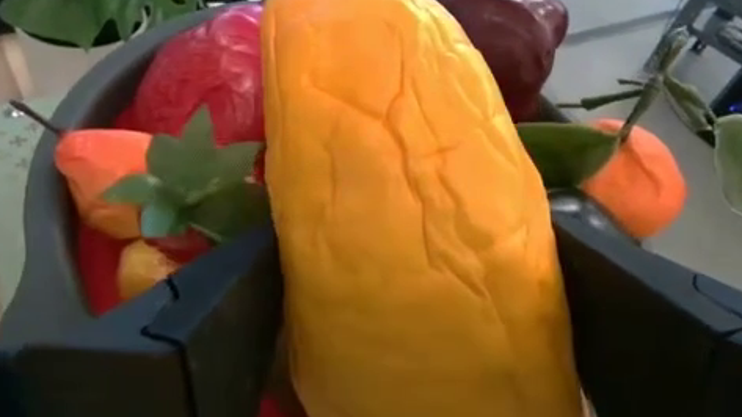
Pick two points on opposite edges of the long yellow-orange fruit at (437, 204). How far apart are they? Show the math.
True size ≈ 4.7 cm
Endpoints: (277, 225), (543, 191)
Size in the image = sqrt((543 - 277)^2 + (225 - 191)^2) = 268 px
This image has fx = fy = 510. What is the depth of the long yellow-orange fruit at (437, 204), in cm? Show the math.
Depth = focal length * true size / size in the image = 510 * 4.7 / 268 = 8.9 cm
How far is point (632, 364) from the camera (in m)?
0.07
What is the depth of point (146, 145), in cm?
14.8
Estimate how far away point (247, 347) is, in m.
0.08
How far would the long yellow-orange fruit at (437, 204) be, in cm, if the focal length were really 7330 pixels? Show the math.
Depth = focal length * true size / size in the image = 7330 * 4.7 / 268 = 128.5 cm
